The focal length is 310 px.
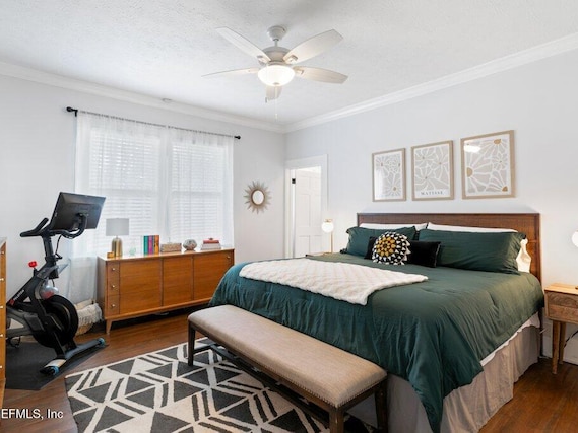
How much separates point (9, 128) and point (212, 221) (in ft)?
8.19

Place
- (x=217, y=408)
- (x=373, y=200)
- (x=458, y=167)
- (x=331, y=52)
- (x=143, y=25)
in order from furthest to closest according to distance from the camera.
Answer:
(x=373, y=200), (x=458, y=167), (x=331, y=52), (x=143, y=25), (x=217, y=408)

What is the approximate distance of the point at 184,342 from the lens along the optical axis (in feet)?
10.2

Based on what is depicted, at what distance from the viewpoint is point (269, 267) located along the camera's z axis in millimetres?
2704

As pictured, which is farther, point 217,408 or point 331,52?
point 331,52

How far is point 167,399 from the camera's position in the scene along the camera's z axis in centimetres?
212

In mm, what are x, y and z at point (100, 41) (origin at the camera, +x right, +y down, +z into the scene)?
(-1615, -1499, 2591)

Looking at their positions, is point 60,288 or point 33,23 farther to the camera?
point 60,288

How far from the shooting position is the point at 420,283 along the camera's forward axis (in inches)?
86.8

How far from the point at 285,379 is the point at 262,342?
34cm

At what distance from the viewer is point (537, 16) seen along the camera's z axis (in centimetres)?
244

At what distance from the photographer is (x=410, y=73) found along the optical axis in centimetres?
340

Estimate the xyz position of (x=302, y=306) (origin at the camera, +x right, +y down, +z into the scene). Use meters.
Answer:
(0.09, 0.64, 2.20)

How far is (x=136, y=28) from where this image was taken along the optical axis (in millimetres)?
2427

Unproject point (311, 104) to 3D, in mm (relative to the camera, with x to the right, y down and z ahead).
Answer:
(303, -1552, 4364)

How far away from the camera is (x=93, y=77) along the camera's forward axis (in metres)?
3.32

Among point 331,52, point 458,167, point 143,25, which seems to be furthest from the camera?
point 458,167

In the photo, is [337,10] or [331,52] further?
[331,52]

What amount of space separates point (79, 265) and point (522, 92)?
4.93 metres

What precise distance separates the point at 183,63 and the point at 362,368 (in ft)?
9.94

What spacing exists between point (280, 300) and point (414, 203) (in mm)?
2373

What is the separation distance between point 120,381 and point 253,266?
1.35 metres

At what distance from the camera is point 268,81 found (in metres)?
2.41
